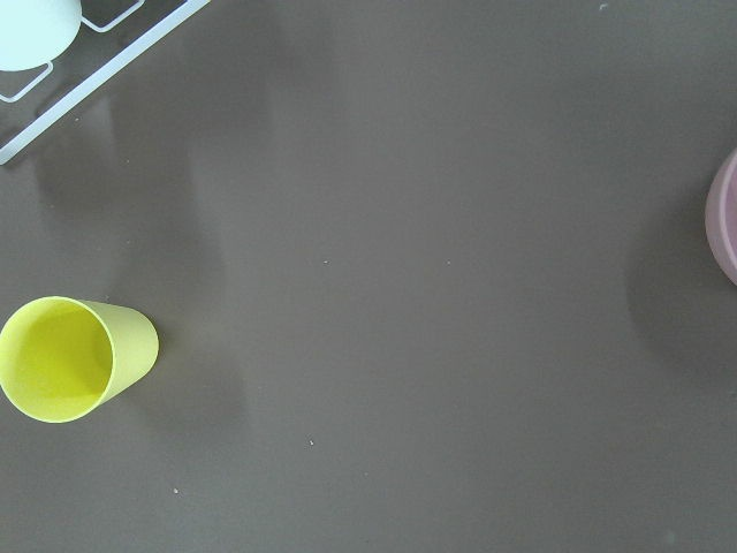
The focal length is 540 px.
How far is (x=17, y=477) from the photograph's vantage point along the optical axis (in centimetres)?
39.4

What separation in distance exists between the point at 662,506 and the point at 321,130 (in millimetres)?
359

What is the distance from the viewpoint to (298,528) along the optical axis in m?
0.383

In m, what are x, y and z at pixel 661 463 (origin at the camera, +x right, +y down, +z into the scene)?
(0.205, 0.129, 0.374)

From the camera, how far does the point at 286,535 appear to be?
38.4cm

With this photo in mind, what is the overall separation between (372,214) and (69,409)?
232 mm

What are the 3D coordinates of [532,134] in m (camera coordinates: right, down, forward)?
(0.116, -0.104, 0.382)

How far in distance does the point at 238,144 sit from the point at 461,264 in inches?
7.21

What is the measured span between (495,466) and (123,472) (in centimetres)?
26.9

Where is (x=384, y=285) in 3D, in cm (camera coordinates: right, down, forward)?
(1.1, 0.4, 38.4)

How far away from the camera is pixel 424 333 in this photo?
0.382 metres

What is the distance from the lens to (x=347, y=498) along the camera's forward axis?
382 mm

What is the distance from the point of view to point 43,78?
1.303 feet

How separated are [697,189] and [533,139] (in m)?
0.119

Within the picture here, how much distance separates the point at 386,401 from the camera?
1.255ft

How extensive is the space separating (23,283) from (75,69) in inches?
6.45

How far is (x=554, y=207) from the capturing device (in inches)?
14.96

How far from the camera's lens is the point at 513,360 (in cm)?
37.9
